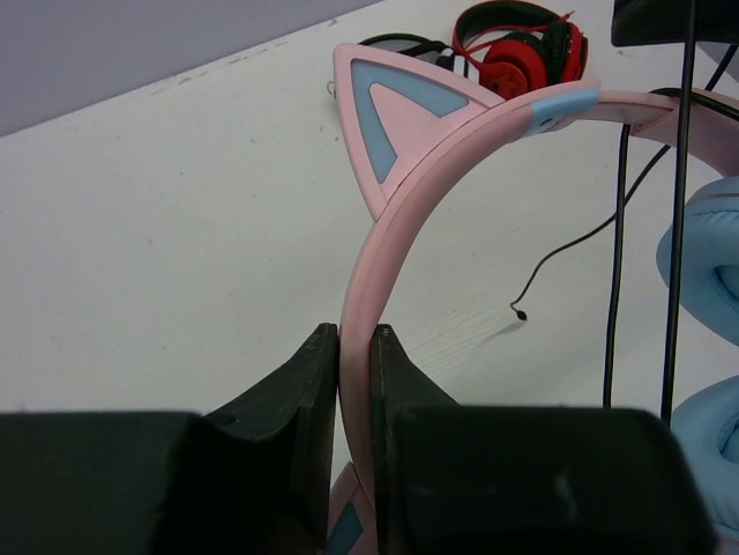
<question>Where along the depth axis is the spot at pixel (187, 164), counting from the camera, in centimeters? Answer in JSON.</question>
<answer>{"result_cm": 56.7}</answer>
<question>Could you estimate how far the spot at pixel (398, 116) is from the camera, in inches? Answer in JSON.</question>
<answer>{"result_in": 5.2}</answer>
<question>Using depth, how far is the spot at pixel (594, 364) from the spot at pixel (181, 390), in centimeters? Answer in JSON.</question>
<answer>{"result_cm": 42.9}</answer>
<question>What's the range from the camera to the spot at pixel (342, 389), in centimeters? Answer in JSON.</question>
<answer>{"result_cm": 12.4}</answer>
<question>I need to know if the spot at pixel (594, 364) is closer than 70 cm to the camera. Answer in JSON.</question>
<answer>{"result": true}</answer>
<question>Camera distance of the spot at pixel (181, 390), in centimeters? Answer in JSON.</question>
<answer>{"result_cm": 46.2}</answer>
